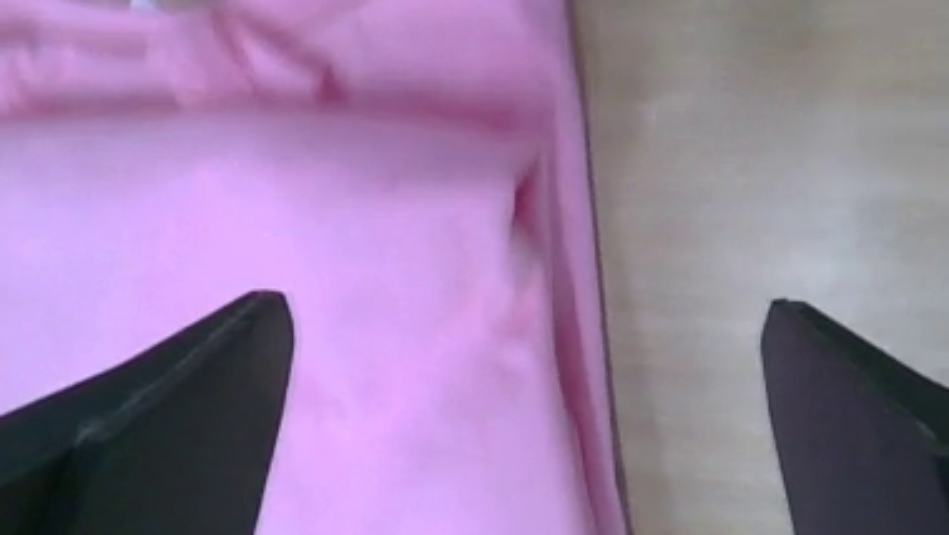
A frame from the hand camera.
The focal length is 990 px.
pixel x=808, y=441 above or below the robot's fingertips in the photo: Below.
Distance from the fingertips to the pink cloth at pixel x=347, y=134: 13.0 cm.
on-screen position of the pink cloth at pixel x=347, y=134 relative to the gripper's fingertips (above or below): Above.
